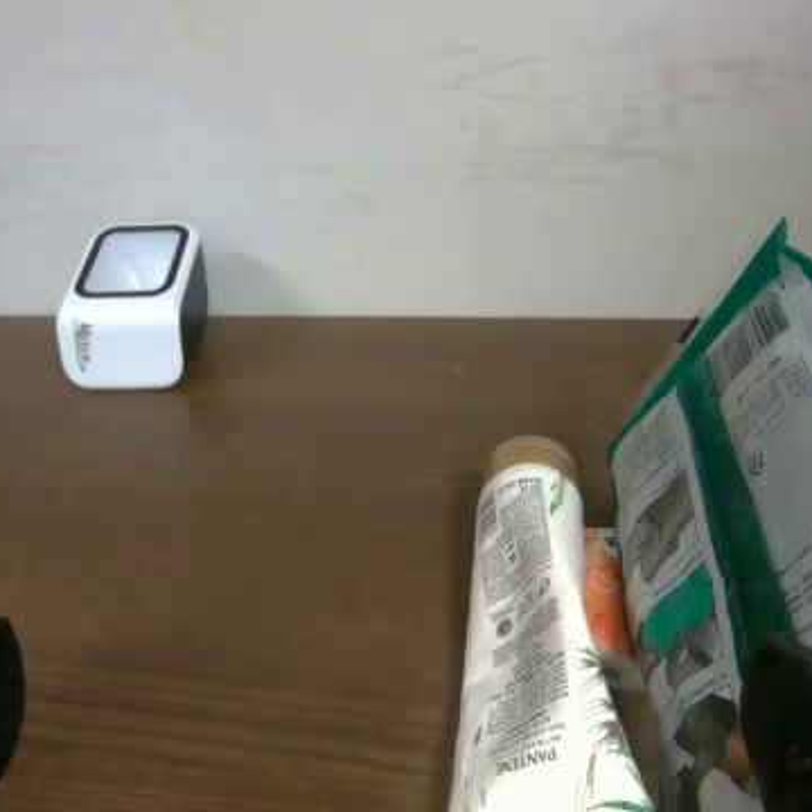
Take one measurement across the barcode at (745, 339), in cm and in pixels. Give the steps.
Physical size ≈ 3.6 cm
Edges: (714, 370), (782, 305)
Apparent size = sqrt((782 - 714)^2 + (370 - 305)^2) = 94 px
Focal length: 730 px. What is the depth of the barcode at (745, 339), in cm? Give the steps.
Depth = focal length * physical size / apparent size = 730 * 3.6 / 94 = 28.0 cm
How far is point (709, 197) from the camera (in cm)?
55.4
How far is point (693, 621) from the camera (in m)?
0.237
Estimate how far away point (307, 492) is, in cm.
41.5
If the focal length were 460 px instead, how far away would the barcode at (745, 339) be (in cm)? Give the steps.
Depth = focal length * physical size / apparent size = 460 * 3.6 / 94 = 17.6 cm
